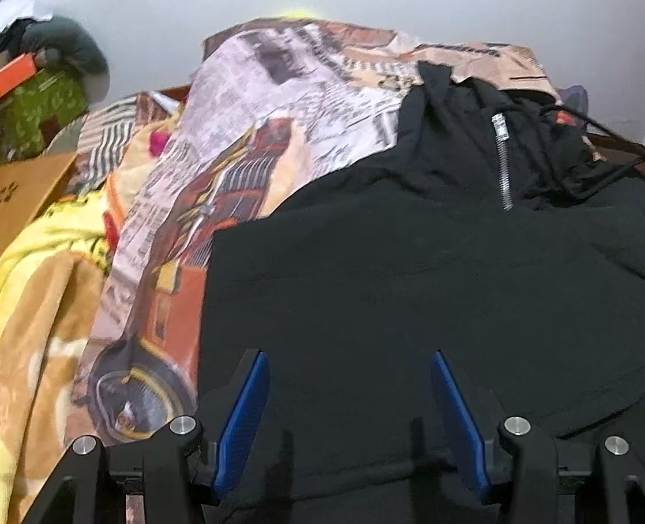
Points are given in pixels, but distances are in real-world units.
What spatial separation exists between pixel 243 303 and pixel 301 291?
4.7cm

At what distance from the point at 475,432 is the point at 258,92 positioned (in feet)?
1.716

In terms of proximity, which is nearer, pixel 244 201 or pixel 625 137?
pixel 244 201

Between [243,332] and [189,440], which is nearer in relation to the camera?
[189,440]

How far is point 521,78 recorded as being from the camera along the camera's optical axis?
59.1 centimetres

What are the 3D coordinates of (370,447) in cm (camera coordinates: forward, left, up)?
(16.1, -2.3, -9.4)

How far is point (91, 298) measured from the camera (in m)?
0.302

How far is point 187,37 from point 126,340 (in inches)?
54.08

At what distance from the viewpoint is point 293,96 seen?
19.10 inches

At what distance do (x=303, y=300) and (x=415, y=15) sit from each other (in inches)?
55.09

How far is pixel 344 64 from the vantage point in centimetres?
56.8

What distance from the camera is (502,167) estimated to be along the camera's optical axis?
28.6cm

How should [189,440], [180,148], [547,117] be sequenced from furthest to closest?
[180,148] → [547,117] → [189,440]

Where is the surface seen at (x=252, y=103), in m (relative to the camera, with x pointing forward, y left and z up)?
(0.470, 0.104, 0.229)

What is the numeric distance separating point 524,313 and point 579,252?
0.273ft

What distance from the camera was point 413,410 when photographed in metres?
0.169

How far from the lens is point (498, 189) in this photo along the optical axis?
282 mm

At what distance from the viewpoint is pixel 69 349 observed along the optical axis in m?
0.258

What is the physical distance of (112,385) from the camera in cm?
26.1

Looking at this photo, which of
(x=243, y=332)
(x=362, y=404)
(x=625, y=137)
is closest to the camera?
(x=362, y=404)

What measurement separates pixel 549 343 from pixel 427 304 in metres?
0.082

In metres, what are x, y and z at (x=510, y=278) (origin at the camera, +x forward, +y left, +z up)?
(0.219, -0.128, -0.011)

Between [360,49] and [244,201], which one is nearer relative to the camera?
[244,201]
